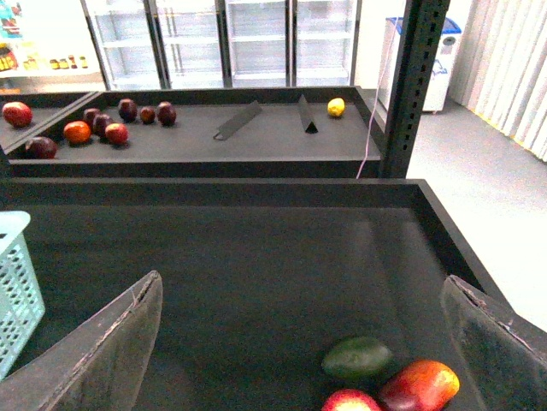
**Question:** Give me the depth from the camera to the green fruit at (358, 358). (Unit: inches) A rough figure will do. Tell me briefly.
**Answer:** It's roughly 18 inches from the lens.

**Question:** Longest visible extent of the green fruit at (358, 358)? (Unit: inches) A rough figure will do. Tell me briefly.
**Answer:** I'd put the green fruit at (358, 358) at 4 inches.

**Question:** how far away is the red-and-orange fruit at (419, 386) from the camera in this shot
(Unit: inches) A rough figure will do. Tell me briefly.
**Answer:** I'd estimate 16 inches.

